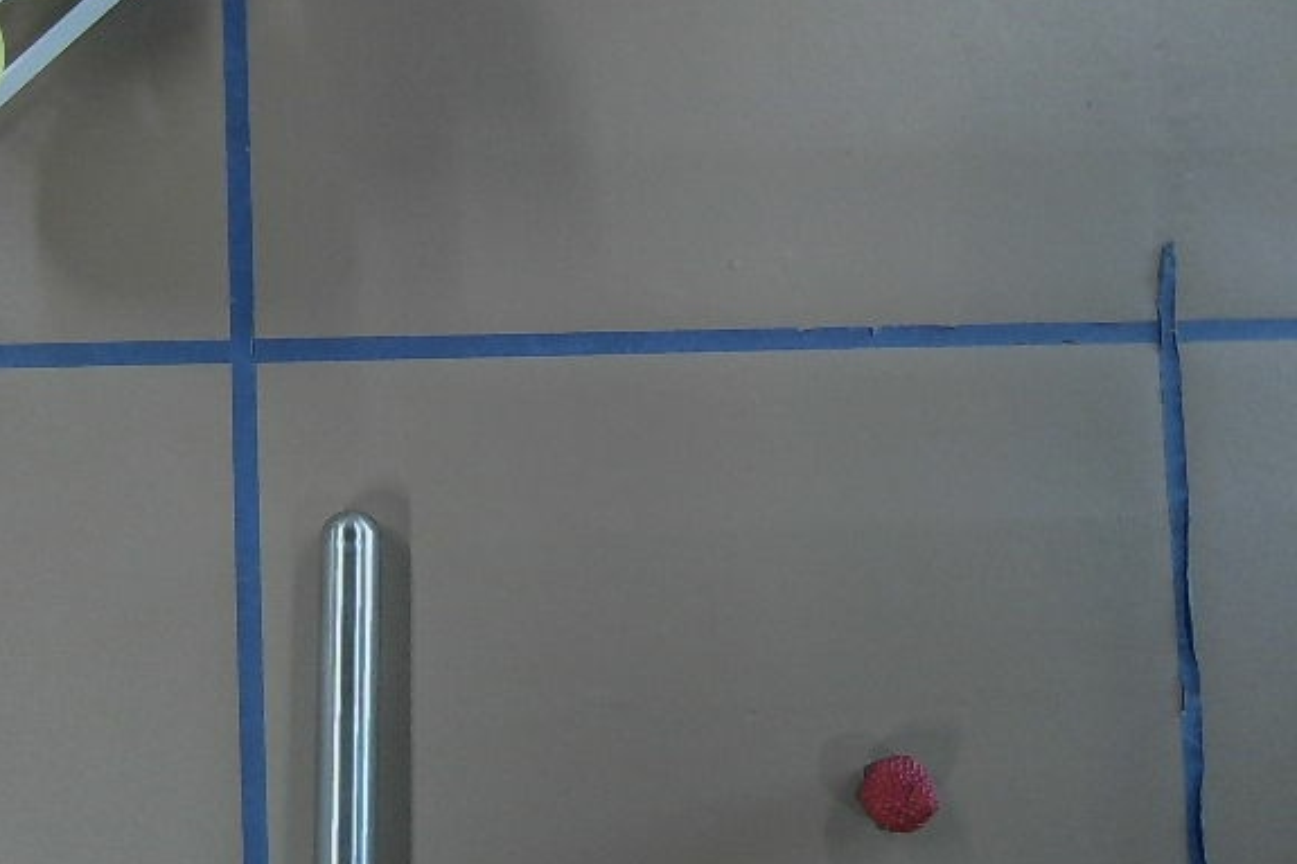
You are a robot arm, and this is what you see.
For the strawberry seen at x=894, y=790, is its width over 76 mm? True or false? False
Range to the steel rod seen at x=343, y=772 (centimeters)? Somewhere near 40.8 cm.
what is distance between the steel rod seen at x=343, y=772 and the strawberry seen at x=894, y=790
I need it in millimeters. approx 218 mm
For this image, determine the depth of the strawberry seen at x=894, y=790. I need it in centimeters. 41.9 cm or so.
